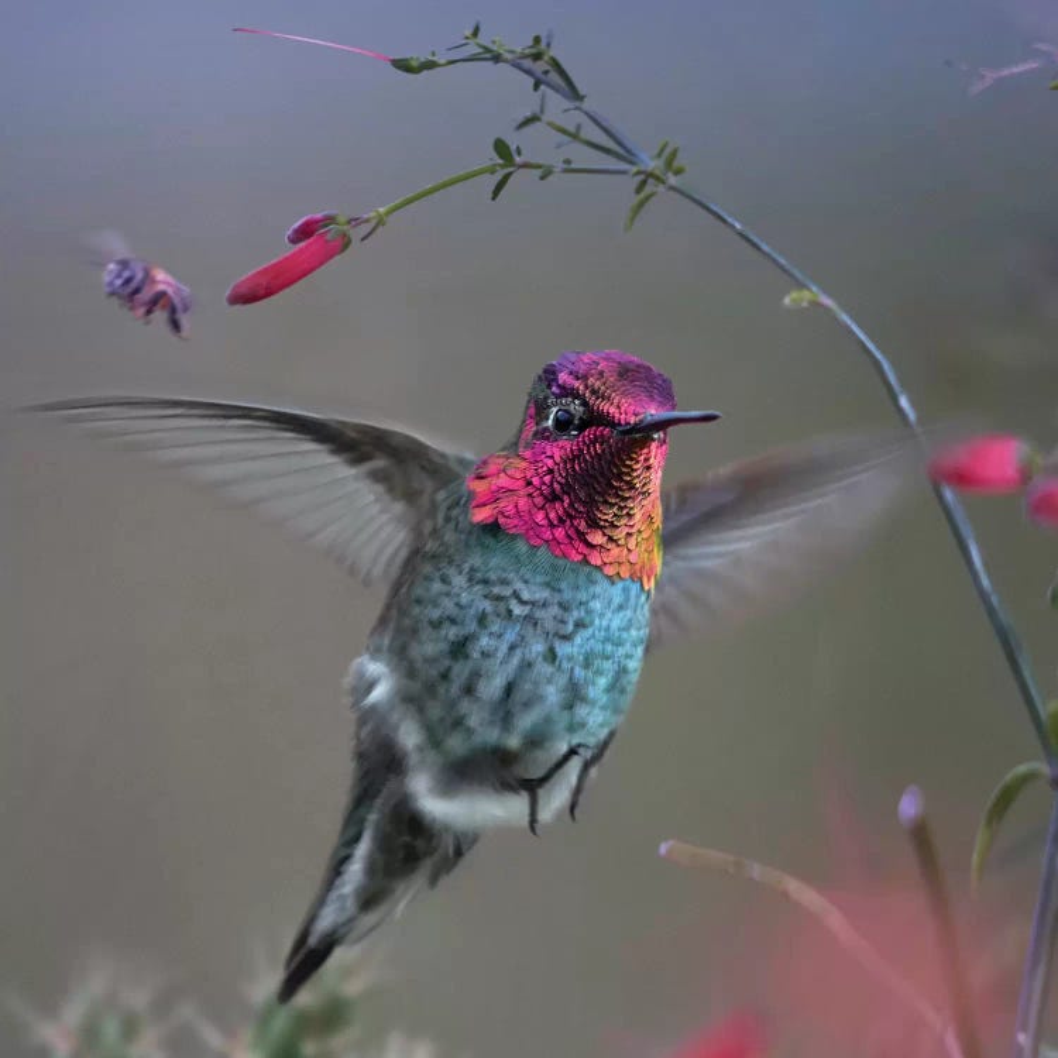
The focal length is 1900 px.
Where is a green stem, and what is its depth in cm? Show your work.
Pixel: (474, 175)
Edges: (350, 223), (629, 167)
Apparent size = √((629 - 350)² + (223 - 167)²) = 285 px
Actual size ≈ 3.2 cm
Depth = focal length × actual size / apparent size = 1900 × 3.2 / 285 = 21.3 cm
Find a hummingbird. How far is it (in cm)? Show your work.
Pixel: (511, 590)
Edges: (349, 675), (906, 435)
Apparent size = √((906 - 349)² + (675 - 435)²) = 607 px
Actual size ≈ 7.6 cm
Depth = focal length × actual size / apparent size = 1900 × 7.6 / 607 = 23.8 cm
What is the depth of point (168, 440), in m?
0.23
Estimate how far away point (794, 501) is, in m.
0.24
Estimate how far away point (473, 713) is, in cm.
23.9
